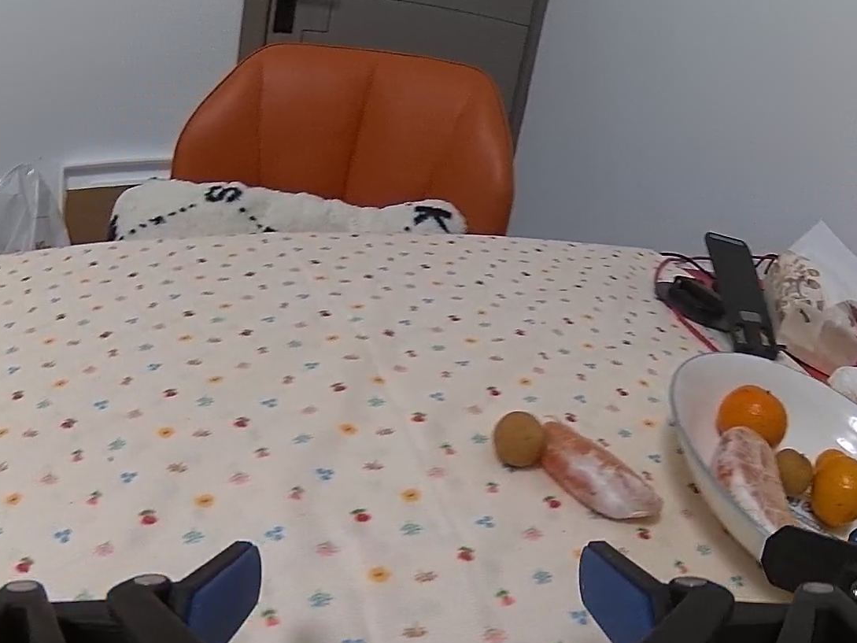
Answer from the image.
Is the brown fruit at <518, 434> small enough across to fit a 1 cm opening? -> no
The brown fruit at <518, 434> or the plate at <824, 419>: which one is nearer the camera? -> I'd say the brown fruit.
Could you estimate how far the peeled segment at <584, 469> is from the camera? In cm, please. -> About 26.2 cm from the camera.
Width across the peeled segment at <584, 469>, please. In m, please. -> Looks like 0.026 m.
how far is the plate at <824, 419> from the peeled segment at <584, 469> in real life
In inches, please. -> My estimate is 8.3 in.
